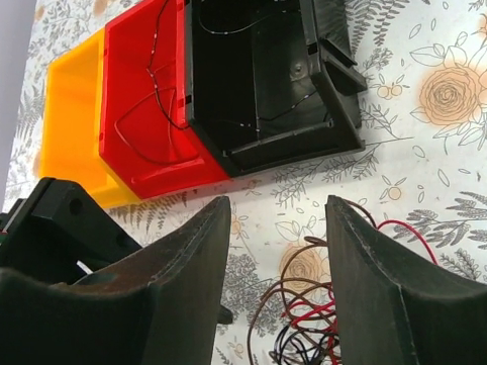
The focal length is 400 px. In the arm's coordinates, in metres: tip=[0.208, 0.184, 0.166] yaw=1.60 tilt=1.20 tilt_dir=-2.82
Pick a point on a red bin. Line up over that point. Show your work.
Red bin: pixel (131, 157)
Spot straight below the gripper: (414, 227)
Gap right in the picture ≈ -0.253 m
Gap up in the picture ≈ 0.071 m
Picture right, in the arm's axes = (cos(yaw), sin(yaw)) = (cos(1.60), sin(1.60)) = (-0.029, 1.000)
Picture up, in the arm's axes = (-sin(yaw), cos(yaw)) = (-1.000, -0.029)
Move = gap right * picture right + gap up * picture up = -0.253 * (-0.029, 1.000) + 0.071 * (-1.000, -0.029) = (-0.064, -0.255) m
Target = tip + move = (0.208, 0.184) + (-0.064, -0.255) = (0.144, -0.071) m
Distance to move = sqrt((-0.064)^2 + (-0.255)^2) = 0.263 m
Lined up to begin with (within 0.02 m)? 0.263 >= 0.02, so no
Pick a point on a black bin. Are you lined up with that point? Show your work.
Black bin: pixel (261, 40)
Spot straight below the gripper: (414, 227)
Gap right in the picture ≈ -0.130 m
Gap up in the picture ≈ 0.177 m
Picture right, in the arm's axes = (cos(yaw), sin(yaw)) = (cos(1.60), sin(1.60)) = (-0.029, 1.000)
Picture up, in the arm's axes = (-sin(yaw), cos(yaw)) = (-1.000, -0.029)
Move = gap right * picture right + gap up * picture up = -0.130 * (-0.029, 1.000) + 0.177 * (-1.000, -0.029) = (-0.173, -0.135) m
Target = tip + move = (0.208, 0.184) + (-0.173, -0.135) = (0.035, 0.049) m
Distance to move = sqrt((-0.173)^2 + (-0.135)^2) = 0.219 m
Lined up (within 0.02 m)? 0.219 >= 0.02, so no
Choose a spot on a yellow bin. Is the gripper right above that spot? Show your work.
Yellow bin: pixel (69, 121)
Spot straight below the gripper: (414, 227)
Gap right in the picture ≈ -0.378 m
Gap up in the picture ≈ 0.130 m
Picture right, in the arm's axes = (cos(yaw), sin(yaw)) = (cos(1.60), sin(1.60)) = (-0.029, 1.000)
Picture up, in the arm's axes = (-sin(yaw), cos(yaw)) = (-1.000, -0.029)
Move = gap right * picture right + gap up * picture up = -0.378 * (-0.029, 1.000) + 0.130 * (-1.000, -0.029) = (-0.119, -0.382) m
Target = tip + move = (0.208, 0.184) + (-0.119, -0.382) = (0.089, -0.198) m
Distance to move = sqrt((-0.119)^2 + (-0.382)^2) = 0.400 m
Lined up (within 0.02 m)? 0.400 >= 0.02, so no
